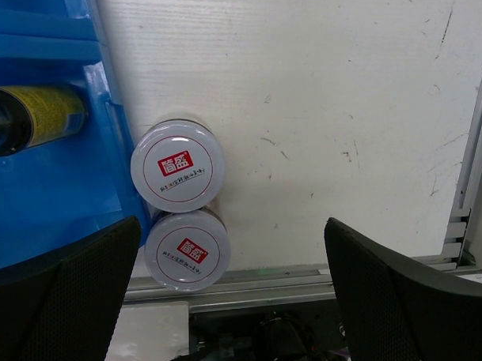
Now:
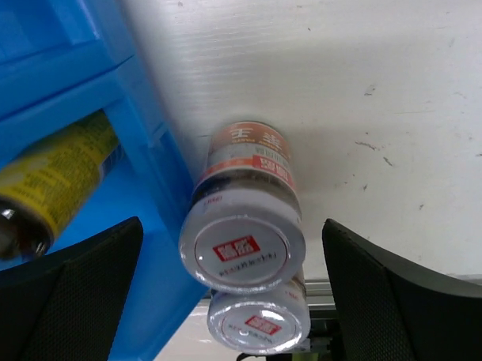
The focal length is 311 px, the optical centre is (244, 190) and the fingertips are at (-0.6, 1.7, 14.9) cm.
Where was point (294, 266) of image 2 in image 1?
[217, 183]
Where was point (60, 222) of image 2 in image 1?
[39, 128]
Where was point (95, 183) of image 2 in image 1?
[62, 125]
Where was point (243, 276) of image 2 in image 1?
[178, 193]
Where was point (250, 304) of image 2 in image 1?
[183, 224]
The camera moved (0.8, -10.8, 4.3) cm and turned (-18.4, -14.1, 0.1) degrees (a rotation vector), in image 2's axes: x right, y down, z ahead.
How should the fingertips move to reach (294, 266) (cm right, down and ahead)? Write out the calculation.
Match in image 1: (217, 183)
Lens distortion: small
With the camera's turn undone = (217, 183) rotated by (18.4, 14.1, -0.1) degrees = (295, 78)
Disparity in y = 78 - 266 = -188 px
Pixels from centre = 78 - 190 = -112 px
Depth = (focal length * move down - pixels from centre * move ahead) / disparity = (311 * (-10.8) - (-112) * 4.3) / (-188) = (-3358.8 - (-481.6)) / (-188) = -2877.2 / (-188) = 15.3 cm
Right of the camera = (x - centre x) * depth / focal length = (294 - 244) * 15.3 / 311 = 2.5 cm
Down from the camera = (y - centre y) * depth / focal length = (266 - 190) * 15.3 / 311 = 3.7 cm
Offset = (right, down, depth) - fingertips = (2.5, 3.7, 15.3) - (-0.6, 1.7, 14.9) = (3.1, 2.0, 0.4) cm
Would the fingertips close on that exact spot? maybe
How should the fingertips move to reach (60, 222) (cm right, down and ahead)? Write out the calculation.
Match in image 1: (39, 128)
Lens distortion: small
With the camera's turn undone = (39, 128) rotated by (18.4, 14.1, -0.1) degrees = (119, 29)
Disparity in y = 29 - 222 = -193 px
Pixels from centre = 29 - 190 = -161 px
Depth = (focal length * move down - pixels from centre * move ahead) / disparity = (311 * (-10.8) - (-161) * 4.3) / (-193) = (-3358.8 - (-692.3)) / (-193) = -2666.5 / (-193) = 13.8 cm
Right of the camera = (x - centre x) * depth / focal length = (60 - 244) * 13.8 / 311 = -8.2 cm
Down from the camera = (y - centre y) * depth / focal length = (222 - 190) * 13.8 / 311 = 1.4 cm
Offset = (right, down, depth) - fingertips = (-8.2, 1.4, 13.8) - (-0.6, 1.7, 14.9) = (-7.6, -0.3, -1.1) cm
Would the fingertips close on that exact spot? no
